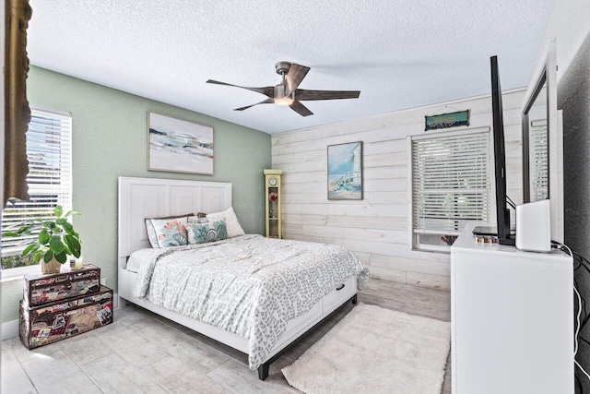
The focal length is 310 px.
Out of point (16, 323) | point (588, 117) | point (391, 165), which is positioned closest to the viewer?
point (588, 117)

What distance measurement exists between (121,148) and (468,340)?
11.6ft

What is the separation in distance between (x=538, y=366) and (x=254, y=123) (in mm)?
4218

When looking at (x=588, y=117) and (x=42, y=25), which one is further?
(x=42, y=25)

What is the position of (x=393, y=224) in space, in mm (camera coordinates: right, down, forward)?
(1318, 371, 4117)

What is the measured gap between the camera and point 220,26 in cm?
222

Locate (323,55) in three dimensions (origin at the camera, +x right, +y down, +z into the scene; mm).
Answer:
(240, -1204, 2619)

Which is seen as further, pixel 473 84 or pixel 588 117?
pixel 473 84

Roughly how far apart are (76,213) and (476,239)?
10.3 ft

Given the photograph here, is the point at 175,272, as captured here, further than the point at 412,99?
No

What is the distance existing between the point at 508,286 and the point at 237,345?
1747 mm

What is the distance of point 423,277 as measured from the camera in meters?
3.87

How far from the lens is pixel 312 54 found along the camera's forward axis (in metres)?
2.60

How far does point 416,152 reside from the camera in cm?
401

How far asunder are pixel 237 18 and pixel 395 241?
126 inches

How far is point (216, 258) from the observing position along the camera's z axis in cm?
274

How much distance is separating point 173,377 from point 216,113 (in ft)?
10.5

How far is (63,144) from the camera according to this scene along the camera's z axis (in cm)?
296

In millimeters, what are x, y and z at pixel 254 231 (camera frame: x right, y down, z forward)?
(-664, 565, 5078)

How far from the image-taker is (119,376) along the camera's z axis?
6.86 feet

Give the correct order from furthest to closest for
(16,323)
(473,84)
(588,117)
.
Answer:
(473,84) → (16,323) → (588,117)

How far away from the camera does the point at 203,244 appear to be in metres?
3.44

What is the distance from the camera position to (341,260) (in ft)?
9.86
